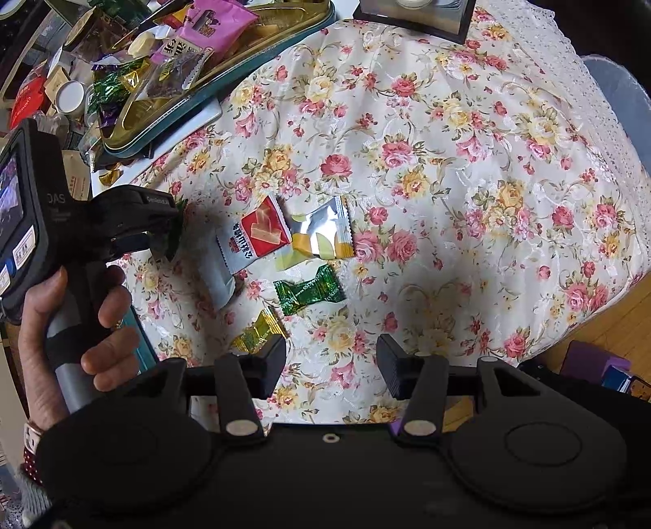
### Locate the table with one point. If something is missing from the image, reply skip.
(447, 143)

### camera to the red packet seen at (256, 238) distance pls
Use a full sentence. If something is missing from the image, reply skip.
The red packet seen at (256, 238) has a depth from the camera of 265mm.

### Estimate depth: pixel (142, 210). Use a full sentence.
From the viewpoint of this photo, pixel (142, 210) is 169mm away.

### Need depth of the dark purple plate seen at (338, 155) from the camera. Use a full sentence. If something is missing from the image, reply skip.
skip

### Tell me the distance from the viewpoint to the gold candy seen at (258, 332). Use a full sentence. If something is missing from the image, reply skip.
Judging by eye, the gold candy seen at (258, 332) is 274mm from the camera.

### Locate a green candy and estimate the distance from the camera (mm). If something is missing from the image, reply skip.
(308, 290), 254mm

